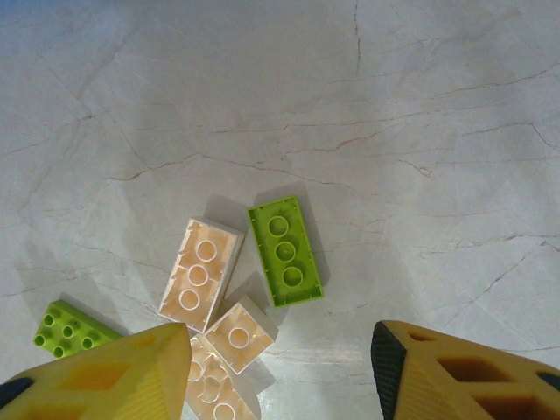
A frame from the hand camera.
Distance the end effector must still advance to come level with the upside-down green lego seen at x=286, y=250 in m? Roughly is fine. approx. 0.11 m
am I lined up on the upside-down green lego seen at x=286, y=250 to within 0.03 m no
